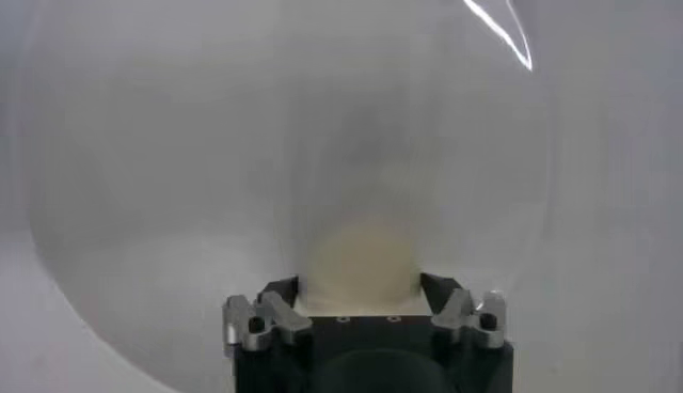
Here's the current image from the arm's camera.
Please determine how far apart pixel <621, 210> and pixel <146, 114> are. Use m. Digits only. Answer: 0.360
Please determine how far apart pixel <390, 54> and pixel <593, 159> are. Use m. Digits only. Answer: 0.188
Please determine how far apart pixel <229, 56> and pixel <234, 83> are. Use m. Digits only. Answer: 0.016
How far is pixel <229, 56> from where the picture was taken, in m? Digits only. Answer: 0.204
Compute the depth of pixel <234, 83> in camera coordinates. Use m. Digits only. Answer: 0.207
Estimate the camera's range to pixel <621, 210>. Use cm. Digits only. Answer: 29.0
